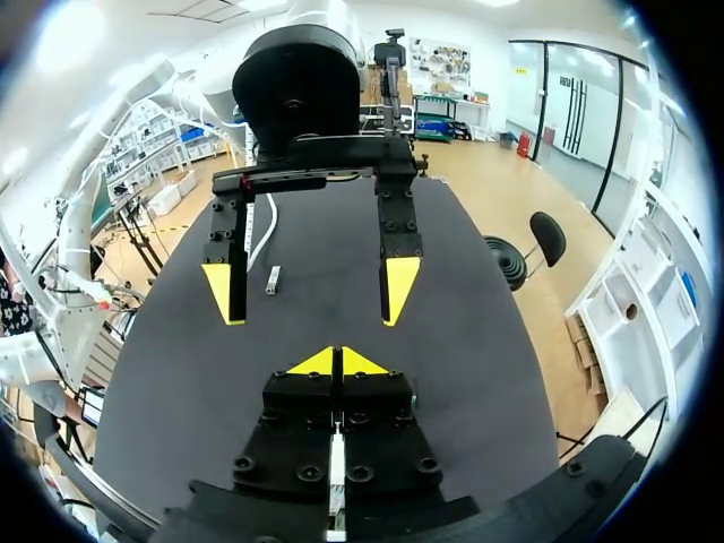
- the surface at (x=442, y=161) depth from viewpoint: 98.3 inches
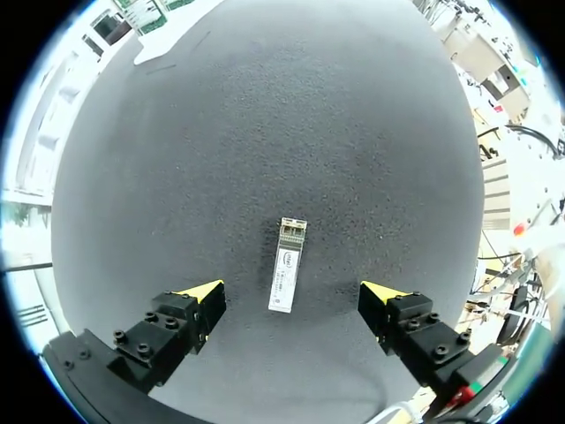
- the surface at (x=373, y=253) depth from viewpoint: 4.3 inches
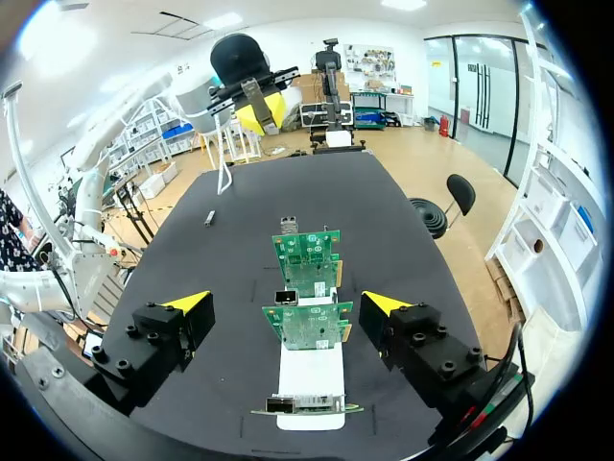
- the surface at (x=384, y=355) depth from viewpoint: 2.8 inches
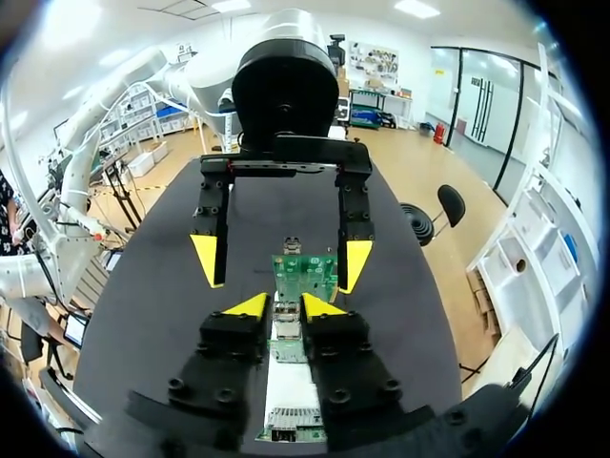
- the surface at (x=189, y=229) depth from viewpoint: 16.3 inches
